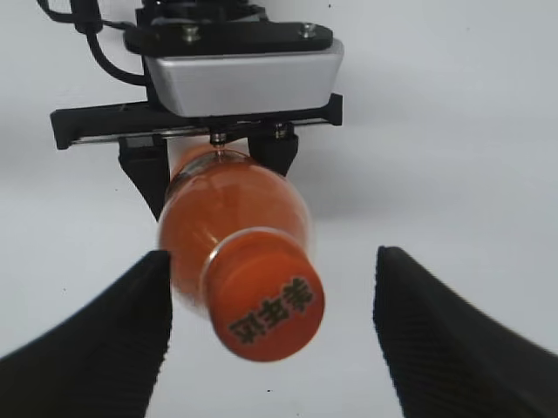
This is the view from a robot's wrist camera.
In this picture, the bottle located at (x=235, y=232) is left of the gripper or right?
left
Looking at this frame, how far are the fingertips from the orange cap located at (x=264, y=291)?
roughly 15 millimeters
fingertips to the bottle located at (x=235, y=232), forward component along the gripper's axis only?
roughly 7 millimeters
